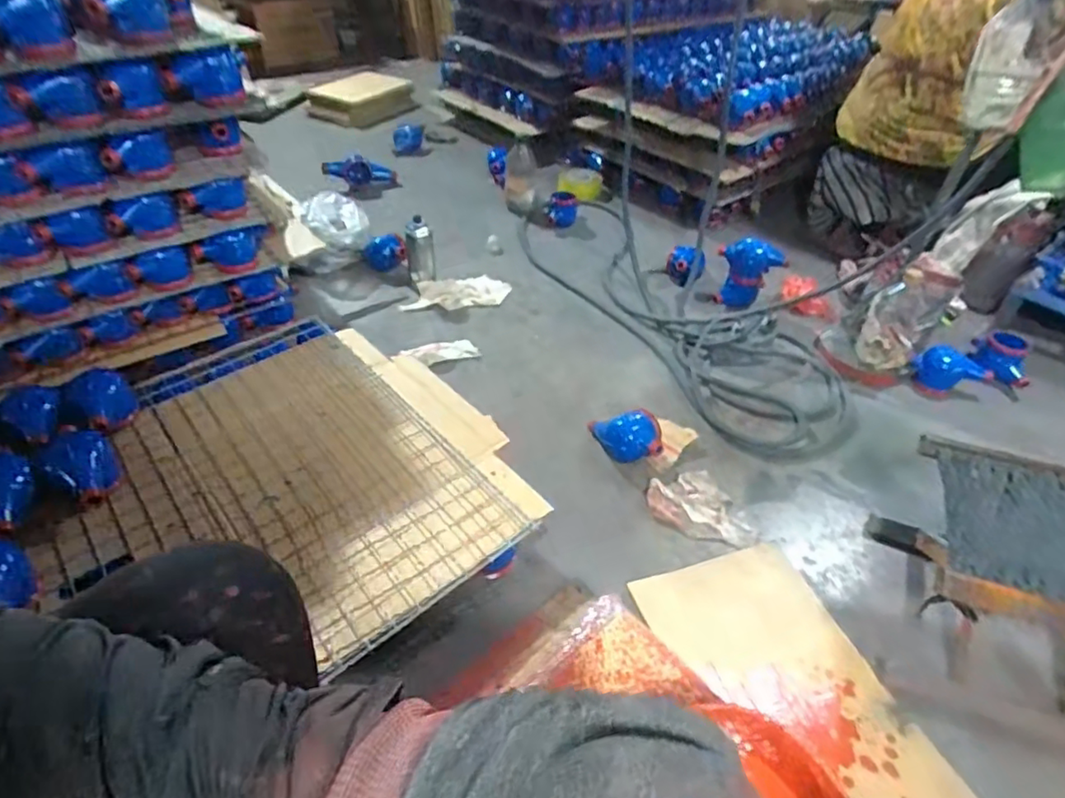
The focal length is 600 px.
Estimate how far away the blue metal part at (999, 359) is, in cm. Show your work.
Opposite edges: (968, 354), (1028, 354)
Actual size ≈ 12.8 cm
Size in the image = 1028 - 968 = 60 px
Depth = focal length × actual size / size in the image = 600 × 12.8 / 60 = 128.0 cm
